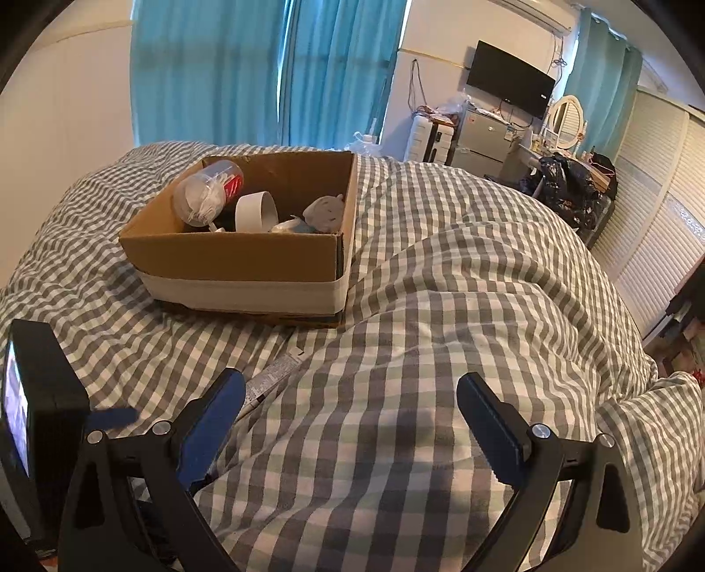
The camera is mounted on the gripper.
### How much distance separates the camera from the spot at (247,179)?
about 0.329 m

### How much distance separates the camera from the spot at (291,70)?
about 1.655 m

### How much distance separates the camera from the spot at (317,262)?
about 0.198 m

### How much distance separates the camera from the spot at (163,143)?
about 0.555 m

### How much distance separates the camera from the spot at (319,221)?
about 0.308 m

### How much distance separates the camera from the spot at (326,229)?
about 0.309 m

